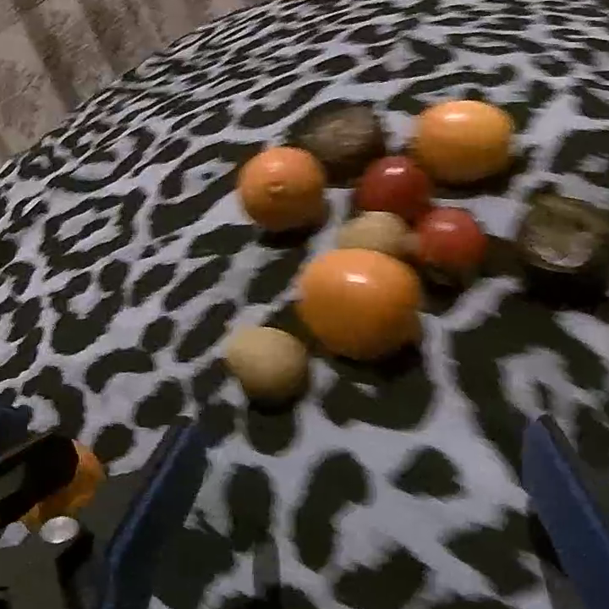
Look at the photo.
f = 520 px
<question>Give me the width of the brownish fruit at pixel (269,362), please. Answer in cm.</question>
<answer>About 3.0 centimetres, judging by the image.</answer>
